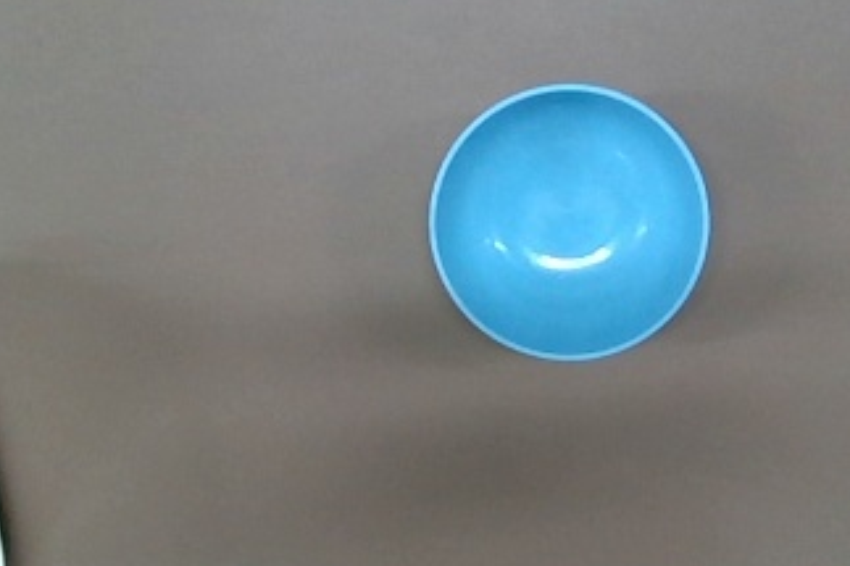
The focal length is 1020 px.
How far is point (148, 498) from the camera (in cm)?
58.6
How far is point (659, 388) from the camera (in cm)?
56.2
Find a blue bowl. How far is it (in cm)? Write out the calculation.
Pixel: (567, 204)
Endpoints: (430, 222), (709, 222)
Size in the image = 709 − 430 = 279 px
Actual size ≈ 13.5 cm
Distance from the camera = focal length × actual size ÷ size in the image = 1020 × 13.5 ÷ 279 = 49.4 cm
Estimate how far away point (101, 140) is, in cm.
54.7
